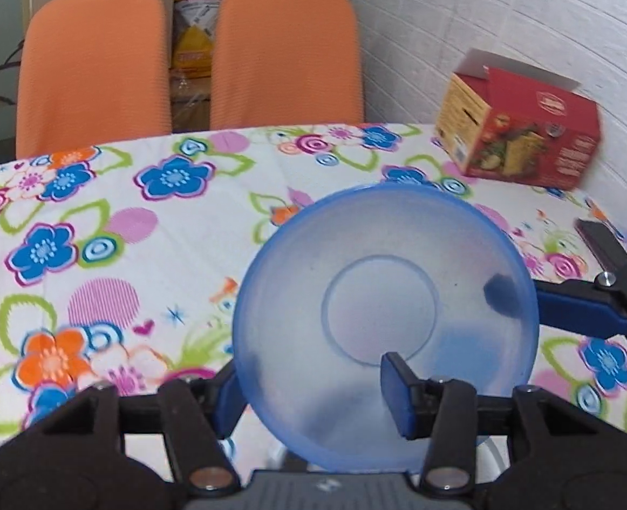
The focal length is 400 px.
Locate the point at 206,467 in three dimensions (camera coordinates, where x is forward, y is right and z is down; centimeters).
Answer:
(6.2, -1.9, 3.7)

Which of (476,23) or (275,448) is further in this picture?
(476,23)

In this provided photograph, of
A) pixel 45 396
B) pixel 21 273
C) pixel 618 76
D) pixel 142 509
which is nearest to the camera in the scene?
pixel 142 509

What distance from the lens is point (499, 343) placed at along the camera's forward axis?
0.412 feet

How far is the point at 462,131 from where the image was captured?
0.509 metres

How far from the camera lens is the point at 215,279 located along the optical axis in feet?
1.093

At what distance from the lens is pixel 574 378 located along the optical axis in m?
0.303

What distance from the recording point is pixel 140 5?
673mm

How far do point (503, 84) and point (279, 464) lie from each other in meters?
0.491

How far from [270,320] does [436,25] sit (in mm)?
948

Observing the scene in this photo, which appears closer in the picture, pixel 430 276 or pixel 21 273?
pixel 430 276

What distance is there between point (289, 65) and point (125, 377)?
2.689 ft

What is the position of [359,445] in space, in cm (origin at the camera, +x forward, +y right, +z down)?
(13.0, 1.6, 6.7)

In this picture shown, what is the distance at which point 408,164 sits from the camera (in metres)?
0.517

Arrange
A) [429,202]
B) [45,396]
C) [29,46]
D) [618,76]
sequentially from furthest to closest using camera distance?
1. [29,46]
2. [618,76]
3. [45,396]
4. [429,202]

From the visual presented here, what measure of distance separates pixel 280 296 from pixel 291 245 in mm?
18

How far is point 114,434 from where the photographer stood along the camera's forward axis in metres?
0.070

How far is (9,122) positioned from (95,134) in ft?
2.498

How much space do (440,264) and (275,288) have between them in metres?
0.059

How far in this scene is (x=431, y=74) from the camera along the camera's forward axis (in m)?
0.880

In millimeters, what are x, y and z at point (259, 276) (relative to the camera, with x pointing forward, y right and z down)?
(132, -18, 7)

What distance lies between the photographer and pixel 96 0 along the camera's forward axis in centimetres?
63.8
